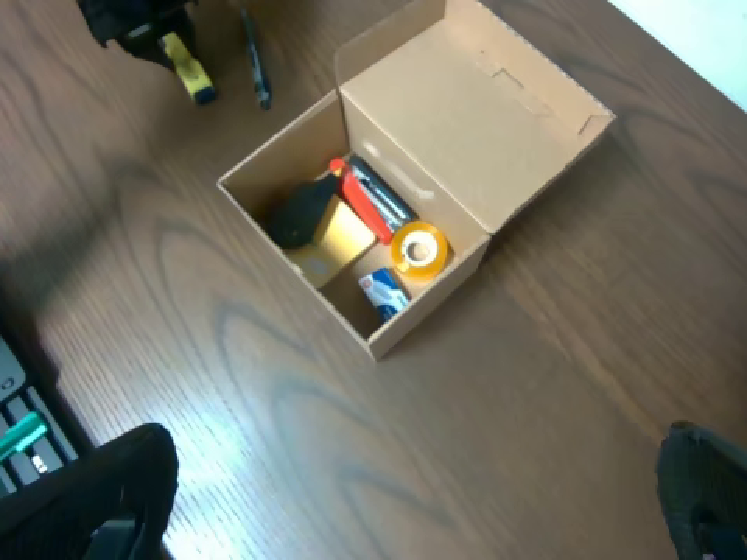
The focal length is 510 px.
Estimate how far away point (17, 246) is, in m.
0.513
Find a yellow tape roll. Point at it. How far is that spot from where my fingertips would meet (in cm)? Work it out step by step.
Where the fingertips would meet: at (407, 462), depth: about 9.5 cm
Yellow tape roll: at (419, 248), depth: about 50.0 cm
Forward = object depth - fingertip depth = 50.0 - 9.5 = 40.5 cm
Right of the fingertips: about 1.0 cm
Down from the fingertips: about -6.4 cm
Total distance = sqrt(forward^2 + right^2 + down^2) = sqrt(40.5^2 + 1.0^2 + (-6.4)^2) = 41.0 cm
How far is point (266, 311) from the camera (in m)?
0.493
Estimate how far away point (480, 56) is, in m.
0.462
